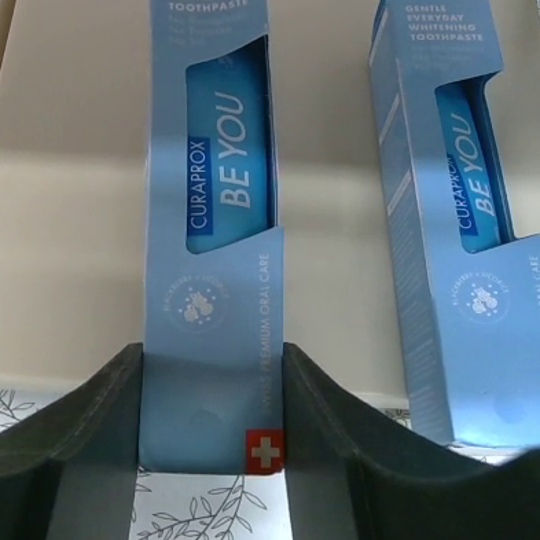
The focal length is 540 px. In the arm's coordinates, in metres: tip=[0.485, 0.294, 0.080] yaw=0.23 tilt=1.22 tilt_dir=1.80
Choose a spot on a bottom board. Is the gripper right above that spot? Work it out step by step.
Bottom board: pixel (68, 158)
Going straight down, the gripper lands at: (212, 357)
Error right in the image ≈ -0.057 m
Error up in the image ≈ 0.085 m
Image right, in the arm's axes = (cos(yaw), sin(yaw)) = (cos(0.23), sin(0.23)) = (0.974, 0.228)
Image up, in the arm's axes = (-sin(yaw), cos(yaw)) = (-0.228, 0.974)
Move = error right * image right + error up * image up = -0.057 * (0.974, 0.228) + 0.085 * (-0.228, 0.974) = (-0.075, 0.070) m
Goal = tip + move = (0.485, 0.294) + (-0.075, 0.070) = (0.410, 0.364) m
Length of the move = sqrt((-0.075)^2 + 0.070^2) = 0.103 m
Lined up (within 0.02 m)? 0.103 >= 0.02, so no
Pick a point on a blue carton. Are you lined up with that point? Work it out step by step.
Blue carton: pixel (215, 199)
Going straight down, the gripper lands at: (212, 357)
Error right in the image ≈ 0.002 m
Error up in the image ≈ 0.038 m
Image right, in the arm's axes = (cos(yaw), sin(yaw)) = (cos(0.23), sin(0.23)) = (0.974, 0.228)
Image up, in the arm's axes = (-sin(yaw), cos(yaw)) = (-0.228, 0.974)
Move = error right * image right + error up * image up = 0.002 * (0.974, 0.228) + 0.038 * (-0.228, 0.974) = (-0.007, 0.037) m
Goal = tip + move = (0.485, 0.294) + (-0.007, 0.037) = (0.478, 0.331) m
Length of the move = sqrt((-0.007)^2 + 0.037^2) = 0.038 m
Lined up (within 0.02 m)? 0.038 >= 0.02, so no
